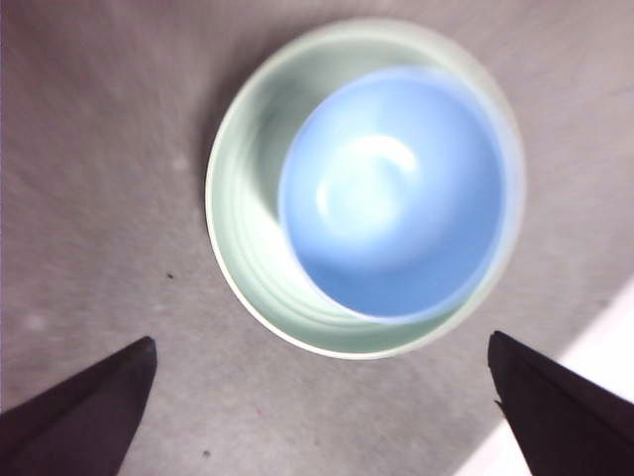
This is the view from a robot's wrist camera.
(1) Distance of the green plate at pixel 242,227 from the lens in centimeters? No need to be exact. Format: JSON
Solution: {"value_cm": 28}
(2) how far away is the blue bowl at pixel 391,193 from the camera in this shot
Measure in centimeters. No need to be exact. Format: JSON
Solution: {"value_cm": 30}
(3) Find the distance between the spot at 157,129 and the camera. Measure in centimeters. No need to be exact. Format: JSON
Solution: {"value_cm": 27}
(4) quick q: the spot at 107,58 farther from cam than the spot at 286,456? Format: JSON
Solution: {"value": false}
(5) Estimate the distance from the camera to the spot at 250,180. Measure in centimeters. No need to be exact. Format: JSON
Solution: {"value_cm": 28}
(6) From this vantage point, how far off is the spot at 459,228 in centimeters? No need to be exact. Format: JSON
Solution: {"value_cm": 28}
